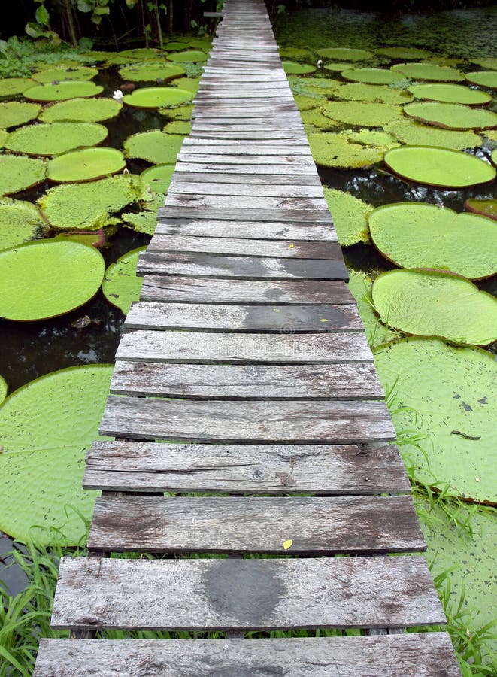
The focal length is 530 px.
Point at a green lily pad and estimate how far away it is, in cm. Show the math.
Position in the image: (439, 166)
Edge pixels: (385, 158), (495, 174)
Apparent size = sqrt((495 - 385)^2 + (174 - 158)^2) = 111 px
Actual size: about 81.9 cm
Depth = focal length * actual size / apparent size = 530 * 81.9 / 111 = 391.1 cm
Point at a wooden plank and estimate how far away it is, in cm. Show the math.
Position in the image: (244, 595)
Edge pixels: (55, 598), (437, 595)
Apparent size = sqrt((437 - 55)^2 + (598 - 595)^2) = 382 px
Actual size: about 103.4 cm
Depth = focal length * actual size / apparent size = 530 * 103.4 / 382 = 143.5 cm
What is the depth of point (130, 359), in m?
1.905
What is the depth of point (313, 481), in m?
1.617
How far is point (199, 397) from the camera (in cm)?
181.6
